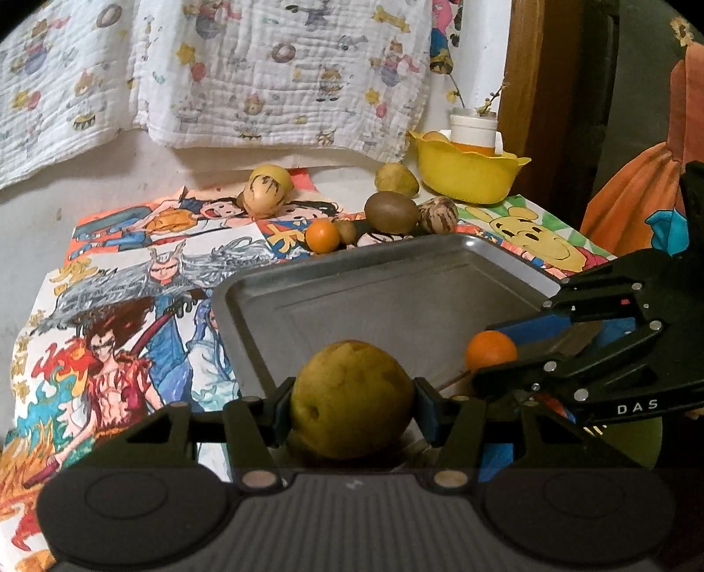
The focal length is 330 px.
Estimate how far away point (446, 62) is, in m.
0.491
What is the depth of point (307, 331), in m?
0.229
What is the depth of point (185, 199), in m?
0.416
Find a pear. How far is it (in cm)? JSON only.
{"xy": [351, 398], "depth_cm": 11.6}
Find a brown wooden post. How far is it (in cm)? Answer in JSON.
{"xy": [524, 88], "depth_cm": 47.1}
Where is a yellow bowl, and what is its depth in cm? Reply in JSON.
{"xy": [467, 174], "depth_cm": 46.5}
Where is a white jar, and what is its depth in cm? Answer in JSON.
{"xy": [473, 128], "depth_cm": 45.0}
